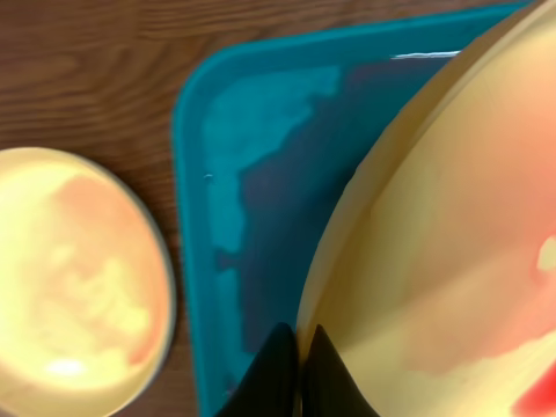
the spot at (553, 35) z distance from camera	89 millimeters
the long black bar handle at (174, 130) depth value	Not found
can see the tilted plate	Yes
